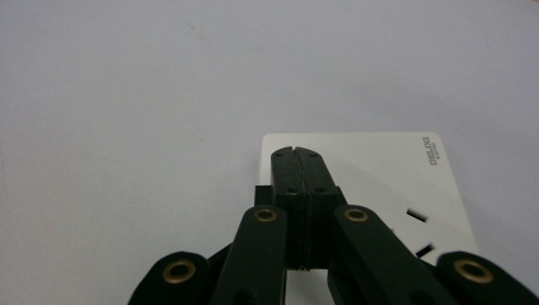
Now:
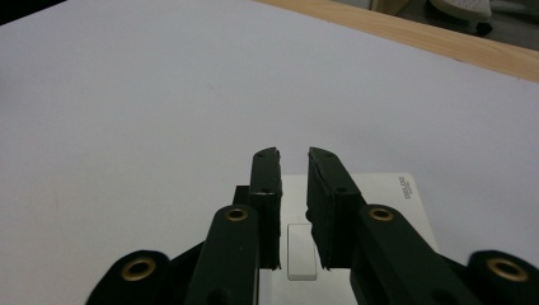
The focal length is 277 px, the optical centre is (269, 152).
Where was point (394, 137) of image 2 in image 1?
[417, 89]
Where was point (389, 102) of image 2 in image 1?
[412, 45]
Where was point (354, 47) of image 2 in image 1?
out of view
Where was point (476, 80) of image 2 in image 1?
[526, 15]
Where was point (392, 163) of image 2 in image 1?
[413, 120]
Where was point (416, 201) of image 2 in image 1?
[444, 167]
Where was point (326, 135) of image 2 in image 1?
[332, 86]
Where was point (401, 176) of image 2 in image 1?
[425, 135]
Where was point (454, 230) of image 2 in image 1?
[489, 203]
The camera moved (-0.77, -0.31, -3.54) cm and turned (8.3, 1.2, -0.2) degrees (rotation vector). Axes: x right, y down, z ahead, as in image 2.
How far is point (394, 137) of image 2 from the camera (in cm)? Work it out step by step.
In image 1: (417, 89)
Lens distortion: small
Without the rotation = (417, 89) rotated by (-8.3, -1.2, 0.2) degrees = (407, 131)
Shift in x = 407 - 394 = 13 px
Pixels from centre = 407 - 269 = 138 px
Depth = (focal length * move right - pixels from centre * move ahead) / shift = (277 * (-0.77) - 138 * (-3.54)) / 13 = (-213.29 - (-488.52)) / 13 = 275.23 / 13 = 21.2 cm
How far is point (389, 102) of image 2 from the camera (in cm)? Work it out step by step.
In image 1: (412, 45)
Lens distortion: small
Without the rotation = (412, 45) rotated by (-8.3, -1.2, 0.2) degrees = (399, 90)
Shift in y = 90 - 102 = -12 px
Pixels from centre = 90 - 152 = -62 px
Depth = (focal length * move down - pixels from centre * move ahead) / shift = (277 * (-0.31) - (-62) * (-3.54)) / (-12) = (-85.87 - 219.48) / (-12) = -305.35 / (-12) = 25.4 cm
